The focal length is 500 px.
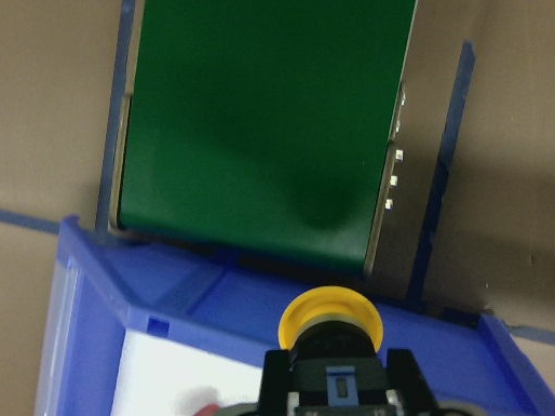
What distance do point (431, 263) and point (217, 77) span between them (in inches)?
7.68

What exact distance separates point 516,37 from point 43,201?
1.176ft

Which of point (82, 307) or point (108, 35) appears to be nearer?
point (82, 307)

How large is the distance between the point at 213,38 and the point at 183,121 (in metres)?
0.05

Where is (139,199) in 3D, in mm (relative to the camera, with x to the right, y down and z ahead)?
(-81, -5, 298)

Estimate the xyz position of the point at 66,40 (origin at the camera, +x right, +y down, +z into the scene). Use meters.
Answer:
(-0.153, -0.121, 0.368)

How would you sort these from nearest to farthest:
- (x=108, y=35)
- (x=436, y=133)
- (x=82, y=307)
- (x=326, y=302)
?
1. (x=326, y=302)
2. (x=82, y=307)
3. (x=436, y=133)
4. (x=108, y=35)

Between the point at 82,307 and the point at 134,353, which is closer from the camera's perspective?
the point at 82,307

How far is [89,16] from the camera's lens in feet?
1.19

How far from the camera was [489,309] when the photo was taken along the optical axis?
0.35 meters

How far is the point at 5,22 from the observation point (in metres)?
0.37

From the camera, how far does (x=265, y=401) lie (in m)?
0.13

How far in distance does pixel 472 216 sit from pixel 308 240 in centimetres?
13.1

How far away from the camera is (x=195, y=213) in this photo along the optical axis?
0.968 ft

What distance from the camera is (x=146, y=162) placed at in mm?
293

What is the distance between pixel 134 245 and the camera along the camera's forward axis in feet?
1.10

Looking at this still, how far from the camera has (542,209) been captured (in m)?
0.34
